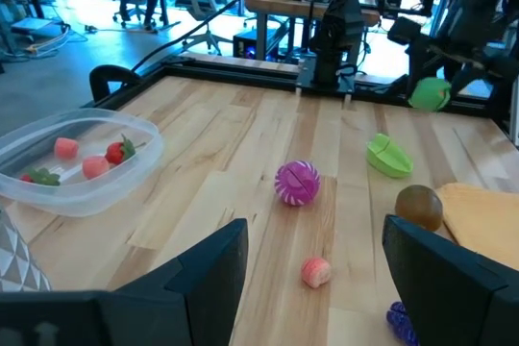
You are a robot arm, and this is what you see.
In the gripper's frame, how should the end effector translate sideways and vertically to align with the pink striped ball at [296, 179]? 0.2 centimeters to the right, then 7.3 centimeters down.
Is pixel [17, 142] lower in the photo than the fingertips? No.
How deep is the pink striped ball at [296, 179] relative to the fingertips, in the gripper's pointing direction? Roughly 24.8 centimeters.
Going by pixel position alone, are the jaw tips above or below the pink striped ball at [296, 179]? Below.
